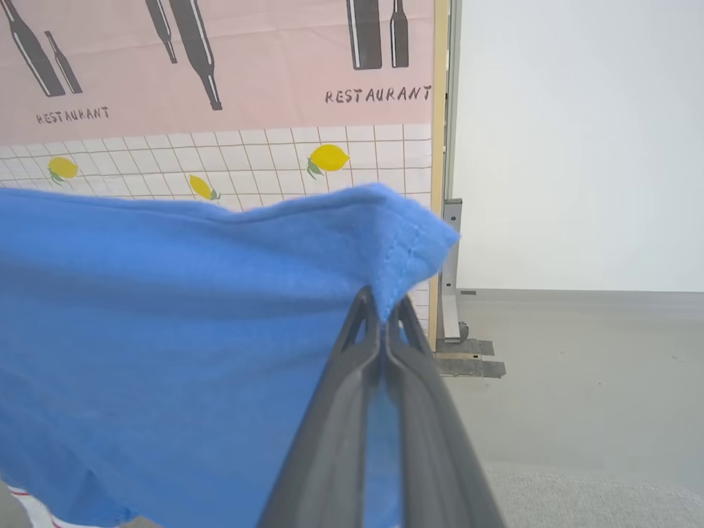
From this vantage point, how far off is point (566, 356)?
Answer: I'd estimate 92.3 centimeters.
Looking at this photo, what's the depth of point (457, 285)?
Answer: Estimated at 106.2 centimeters.
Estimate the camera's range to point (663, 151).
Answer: 72.7 centimeters.
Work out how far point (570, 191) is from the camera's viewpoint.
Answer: Roughly 81.6 centimeters.
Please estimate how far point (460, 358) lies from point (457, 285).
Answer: ~22.0 centimeters
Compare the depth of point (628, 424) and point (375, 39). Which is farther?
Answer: Point (628, 424), by depth.
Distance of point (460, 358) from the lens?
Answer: Estimated at 95.2 centimeters.
